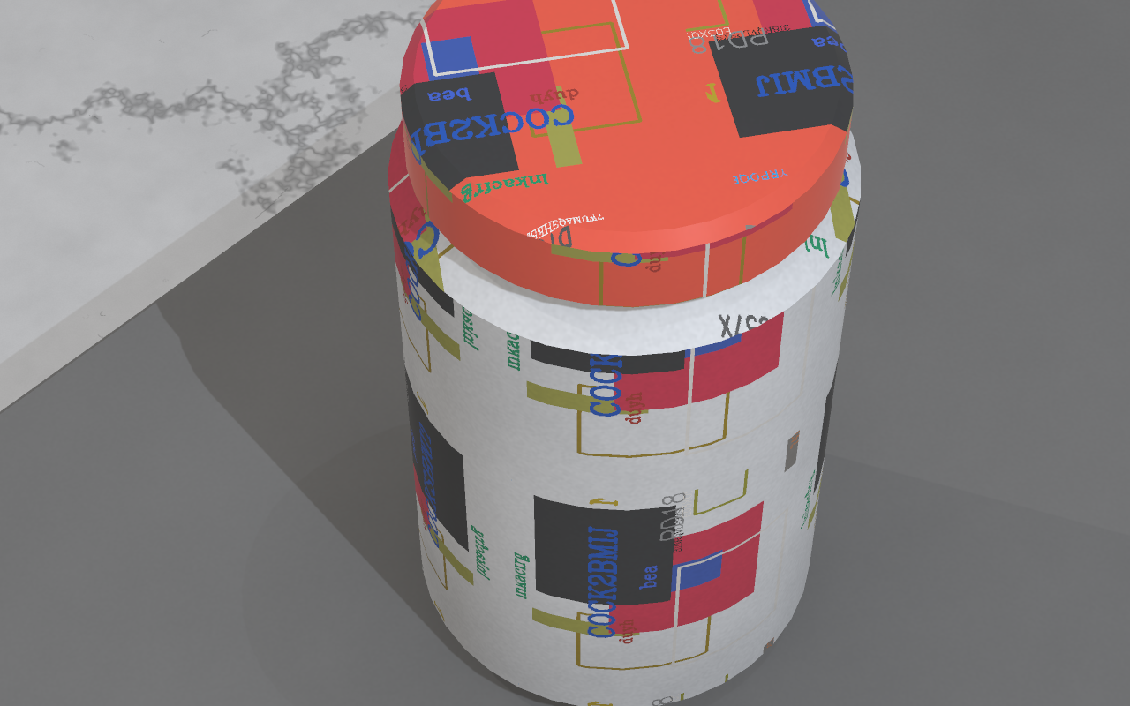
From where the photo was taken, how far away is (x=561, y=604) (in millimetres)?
381

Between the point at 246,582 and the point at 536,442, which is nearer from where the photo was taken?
the point at 536,442

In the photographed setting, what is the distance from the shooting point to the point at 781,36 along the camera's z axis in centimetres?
33.8

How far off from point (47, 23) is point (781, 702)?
4.297ft

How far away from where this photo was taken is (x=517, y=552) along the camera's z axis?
1.226ft

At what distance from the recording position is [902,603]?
0.423 metres

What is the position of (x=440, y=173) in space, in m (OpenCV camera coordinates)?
(-0.017, -0.024, 0.324)

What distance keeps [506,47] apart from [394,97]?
4.141ft

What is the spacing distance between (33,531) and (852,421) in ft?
0.489

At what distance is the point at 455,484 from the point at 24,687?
9.3cm

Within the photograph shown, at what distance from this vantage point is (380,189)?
0.483 m

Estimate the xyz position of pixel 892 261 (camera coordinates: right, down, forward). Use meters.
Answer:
(0.063, -0.018, 0.471)

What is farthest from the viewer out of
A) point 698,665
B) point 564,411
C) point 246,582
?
point 246,582

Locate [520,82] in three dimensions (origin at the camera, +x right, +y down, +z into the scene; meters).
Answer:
(-0.006, -0.037, 0.333)

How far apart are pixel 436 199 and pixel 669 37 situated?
0.040 meters

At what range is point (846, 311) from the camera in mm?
464

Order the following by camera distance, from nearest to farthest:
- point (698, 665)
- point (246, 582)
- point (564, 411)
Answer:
point (564, 411)
point (698, 665)
point (246, 582)

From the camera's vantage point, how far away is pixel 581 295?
0.324m

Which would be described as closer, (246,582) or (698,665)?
(698,665)

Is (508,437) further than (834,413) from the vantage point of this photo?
No

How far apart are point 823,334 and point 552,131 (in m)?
0.053

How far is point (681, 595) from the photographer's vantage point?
379 millimetres

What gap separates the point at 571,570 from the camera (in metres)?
0.372
